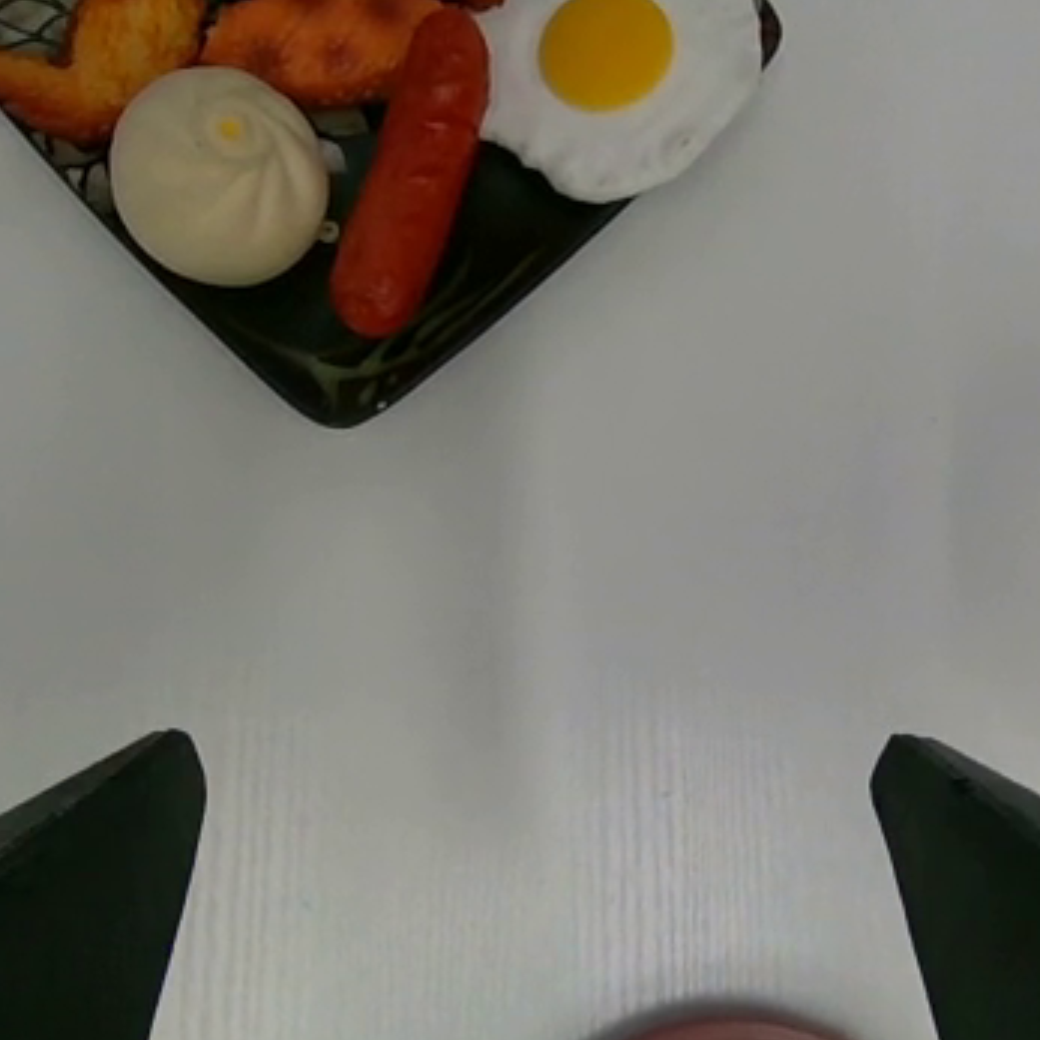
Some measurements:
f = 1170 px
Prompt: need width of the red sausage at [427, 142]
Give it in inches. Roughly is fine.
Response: 1 inch

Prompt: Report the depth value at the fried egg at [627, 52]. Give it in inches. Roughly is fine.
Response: 13 inches

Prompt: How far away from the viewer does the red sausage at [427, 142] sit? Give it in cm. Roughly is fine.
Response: 33 centimeters

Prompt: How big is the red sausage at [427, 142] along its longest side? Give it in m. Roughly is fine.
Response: 0.10 meters

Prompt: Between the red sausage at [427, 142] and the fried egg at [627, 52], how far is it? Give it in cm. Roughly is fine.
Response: 7 centimeters

